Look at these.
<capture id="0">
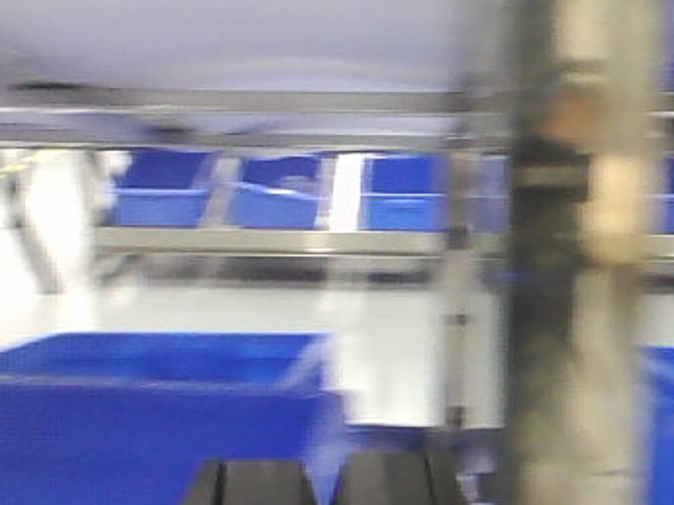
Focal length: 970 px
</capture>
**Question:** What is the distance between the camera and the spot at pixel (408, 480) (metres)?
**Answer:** 0.107 metres

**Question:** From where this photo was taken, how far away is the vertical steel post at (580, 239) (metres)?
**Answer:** 0.246 metres

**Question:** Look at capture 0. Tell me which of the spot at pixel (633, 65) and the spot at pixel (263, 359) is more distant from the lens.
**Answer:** The spot at pixel (263, 359)

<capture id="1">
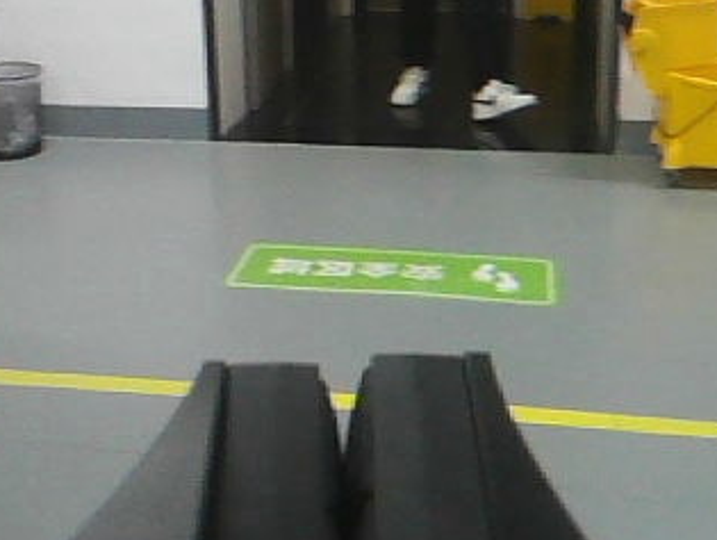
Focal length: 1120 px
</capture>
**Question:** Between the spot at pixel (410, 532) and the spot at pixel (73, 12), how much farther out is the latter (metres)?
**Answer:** 3.516 metres

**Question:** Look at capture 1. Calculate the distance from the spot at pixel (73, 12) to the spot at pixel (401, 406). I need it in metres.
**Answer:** 3.722 metres

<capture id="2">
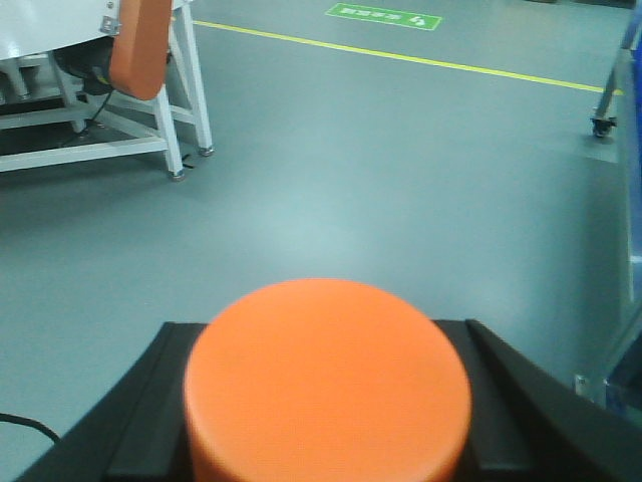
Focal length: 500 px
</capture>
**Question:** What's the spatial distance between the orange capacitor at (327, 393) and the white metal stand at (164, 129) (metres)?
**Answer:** 1.878 metres

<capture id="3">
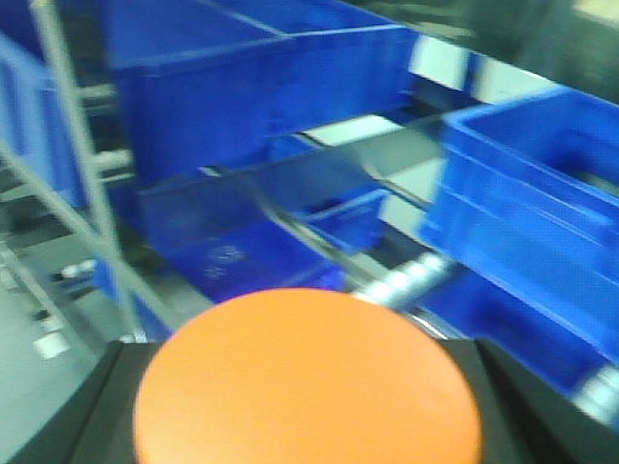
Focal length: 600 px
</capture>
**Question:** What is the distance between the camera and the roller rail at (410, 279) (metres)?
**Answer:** 0.721 metres

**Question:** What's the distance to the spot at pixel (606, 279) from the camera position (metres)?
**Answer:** 0.617 metres

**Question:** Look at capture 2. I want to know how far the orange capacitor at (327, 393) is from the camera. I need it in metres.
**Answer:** 0.075 metres

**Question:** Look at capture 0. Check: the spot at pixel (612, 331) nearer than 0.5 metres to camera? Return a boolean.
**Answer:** True

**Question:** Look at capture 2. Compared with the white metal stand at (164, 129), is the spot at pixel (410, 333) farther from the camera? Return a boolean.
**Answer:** False

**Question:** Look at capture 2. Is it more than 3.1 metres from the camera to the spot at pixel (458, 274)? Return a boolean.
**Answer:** False

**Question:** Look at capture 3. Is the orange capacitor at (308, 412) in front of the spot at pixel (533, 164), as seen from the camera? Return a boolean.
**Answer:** True

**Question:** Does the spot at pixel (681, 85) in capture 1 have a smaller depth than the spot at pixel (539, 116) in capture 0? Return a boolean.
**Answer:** False

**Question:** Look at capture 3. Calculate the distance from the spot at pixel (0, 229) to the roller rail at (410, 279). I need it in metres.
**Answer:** 0.960 metres

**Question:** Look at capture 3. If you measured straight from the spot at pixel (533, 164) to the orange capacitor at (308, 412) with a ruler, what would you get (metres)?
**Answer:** 0.609 metres

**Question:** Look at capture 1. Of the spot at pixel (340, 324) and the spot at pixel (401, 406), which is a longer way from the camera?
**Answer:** The spot at pixel (340, 324)

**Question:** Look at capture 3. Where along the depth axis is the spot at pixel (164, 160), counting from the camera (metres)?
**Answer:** 0.778 metres

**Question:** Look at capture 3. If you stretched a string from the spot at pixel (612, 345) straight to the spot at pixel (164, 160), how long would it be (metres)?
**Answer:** 0.563 metres

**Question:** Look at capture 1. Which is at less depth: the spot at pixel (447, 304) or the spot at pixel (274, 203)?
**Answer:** The spot at pixel (447, 304)

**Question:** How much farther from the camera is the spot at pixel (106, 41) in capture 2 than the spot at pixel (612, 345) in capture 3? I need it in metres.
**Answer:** 0.906 metres

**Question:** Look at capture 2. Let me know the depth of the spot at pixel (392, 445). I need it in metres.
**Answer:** 0.069 metres

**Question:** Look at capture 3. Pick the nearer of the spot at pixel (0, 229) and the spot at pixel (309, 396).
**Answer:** The spot at pixel (309, 396)

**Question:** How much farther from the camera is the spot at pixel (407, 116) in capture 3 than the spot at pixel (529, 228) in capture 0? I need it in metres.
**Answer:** 0.922 metres

